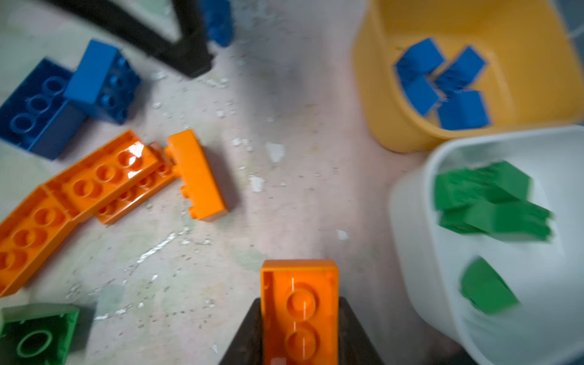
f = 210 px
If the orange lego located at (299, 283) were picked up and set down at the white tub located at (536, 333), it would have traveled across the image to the right.
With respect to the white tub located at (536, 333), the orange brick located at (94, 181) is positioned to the left in the frame.
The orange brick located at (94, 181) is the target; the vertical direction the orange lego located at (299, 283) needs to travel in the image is up.
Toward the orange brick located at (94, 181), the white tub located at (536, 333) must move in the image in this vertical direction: up.
